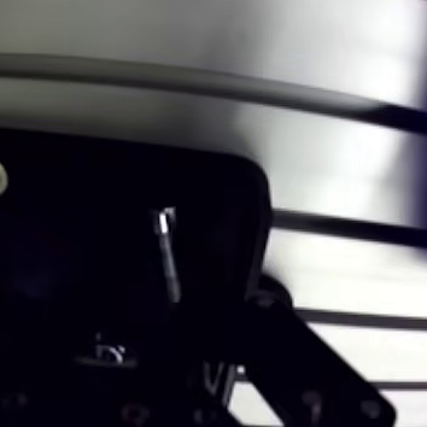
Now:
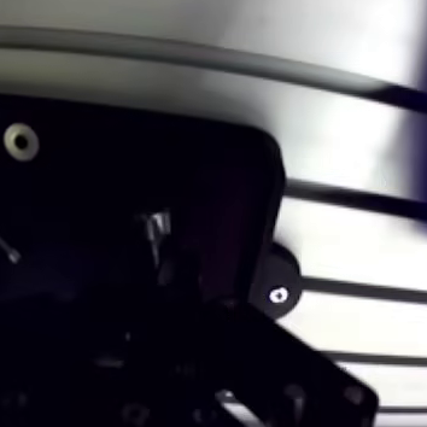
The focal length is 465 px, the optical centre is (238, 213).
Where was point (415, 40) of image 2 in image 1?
[417, 56]
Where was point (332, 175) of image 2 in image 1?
[326, 204]
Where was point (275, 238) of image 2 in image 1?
[264, 270]
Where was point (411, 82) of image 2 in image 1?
[414, 102]
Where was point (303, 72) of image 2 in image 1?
[292, 94]
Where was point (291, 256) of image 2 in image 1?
[280, 288]
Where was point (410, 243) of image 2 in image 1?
[409, 271]
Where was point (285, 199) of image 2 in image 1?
[273, 231]
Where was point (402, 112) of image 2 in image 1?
[402, 135]
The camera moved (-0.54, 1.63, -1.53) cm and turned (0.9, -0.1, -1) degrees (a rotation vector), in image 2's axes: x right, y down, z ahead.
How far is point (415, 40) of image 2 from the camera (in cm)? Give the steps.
In image 1: (417, 56)
Lens distortion: too large to triangulate
Depth by eye ≈ 16.5 cm
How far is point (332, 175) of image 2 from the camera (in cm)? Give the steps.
In image 1: (326, 204)
Lens distortion: small
Without the rotation = (326, 204) rotated by (-0.9, 0.1, 1) degrees = (327, 213)
Shift in y = 213 - 175 = 38 px
Pixels from centre = 213 - 213 = 0 px
Depth = (focal length * move down - pixels from centre * move ahead) / shift = (465 * 1.63 - 0 * (-1.53)) / 38 = (757.95 - 0) / 38 = 757.95 / 38 = 19.9 cm
